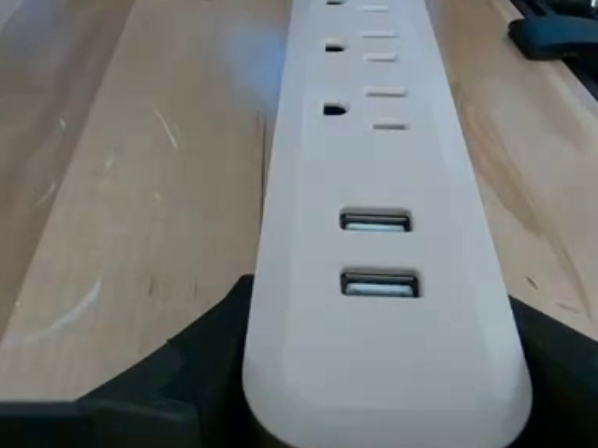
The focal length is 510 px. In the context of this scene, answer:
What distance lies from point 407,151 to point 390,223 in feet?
0.069

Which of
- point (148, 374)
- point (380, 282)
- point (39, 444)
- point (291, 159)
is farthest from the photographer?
point (291, 159)

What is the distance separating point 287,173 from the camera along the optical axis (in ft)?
0.345

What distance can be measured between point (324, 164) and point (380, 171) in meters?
0.012

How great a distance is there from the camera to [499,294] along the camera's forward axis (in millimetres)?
82

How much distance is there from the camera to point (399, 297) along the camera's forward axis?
0.083 metres

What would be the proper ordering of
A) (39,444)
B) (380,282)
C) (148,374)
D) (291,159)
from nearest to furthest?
(39,444) < (148,374) < (380,282) < (291,159)

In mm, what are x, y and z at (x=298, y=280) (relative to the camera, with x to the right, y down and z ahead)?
(0, 9, 85)

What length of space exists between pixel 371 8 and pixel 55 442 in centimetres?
16.7

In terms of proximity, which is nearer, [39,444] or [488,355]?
[39,444]

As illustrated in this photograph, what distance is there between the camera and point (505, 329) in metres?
0.078

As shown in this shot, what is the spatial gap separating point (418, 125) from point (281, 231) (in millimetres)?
46

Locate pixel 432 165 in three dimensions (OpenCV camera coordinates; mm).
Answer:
(28, -12, 106)

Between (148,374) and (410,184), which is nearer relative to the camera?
(148,374)

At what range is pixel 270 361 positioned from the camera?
2.85 inches

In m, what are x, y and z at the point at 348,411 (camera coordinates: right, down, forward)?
(0.007, 0.025, 0.068)

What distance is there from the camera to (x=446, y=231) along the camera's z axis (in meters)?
0.092

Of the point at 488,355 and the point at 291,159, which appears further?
the point at 291,159

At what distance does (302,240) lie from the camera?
0.091 meters

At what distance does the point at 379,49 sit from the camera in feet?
0.484

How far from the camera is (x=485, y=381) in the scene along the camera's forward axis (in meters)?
0.072

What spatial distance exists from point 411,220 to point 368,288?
17mm
